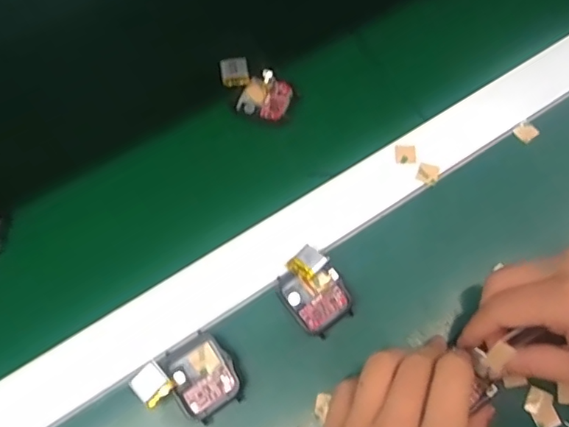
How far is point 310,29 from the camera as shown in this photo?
1023 millimetres

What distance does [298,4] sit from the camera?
39.28 inches

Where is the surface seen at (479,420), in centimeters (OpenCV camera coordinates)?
(11.6, 12.3, 30.2)

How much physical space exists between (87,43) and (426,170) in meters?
0.84

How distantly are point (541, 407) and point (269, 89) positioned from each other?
0.29 meters

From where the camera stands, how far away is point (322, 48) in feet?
3.42

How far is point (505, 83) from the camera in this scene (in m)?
0.49

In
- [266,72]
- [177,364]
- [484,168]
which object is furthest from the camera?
[484,168]

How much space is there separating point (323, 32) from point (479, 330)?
84.4 cm

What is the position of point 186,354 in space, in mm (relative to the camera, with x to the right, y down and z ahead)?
(-58, 86, 344)

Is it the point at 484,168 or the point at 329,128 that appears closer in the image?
the point at 484,168

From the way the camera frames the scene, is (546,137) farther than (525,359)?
Yes

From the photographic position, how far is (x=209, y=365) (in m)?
0.34

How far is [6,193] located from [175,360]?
0.75 meters

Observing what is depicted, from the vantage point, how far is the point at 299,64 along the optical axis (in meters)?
1.05

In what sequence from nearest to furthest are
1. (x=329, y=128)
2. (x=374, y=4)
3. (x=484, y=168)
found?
(x=484, y=168) → (x=374, y=4) → (x=329, y=128)

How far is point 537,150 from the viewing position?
17.00 inches

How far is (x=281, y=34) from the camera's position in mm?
1027

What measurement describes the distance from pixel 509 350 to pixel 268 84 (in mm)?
253

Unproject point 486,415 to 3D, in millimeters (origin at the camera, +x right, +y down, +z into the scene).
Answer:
(122, 121, 304)

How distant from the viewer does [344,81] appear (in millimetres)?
1076

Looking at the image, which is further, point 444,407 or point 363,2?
point 363,2

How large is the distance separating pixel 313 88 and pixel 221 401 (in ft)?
2.76
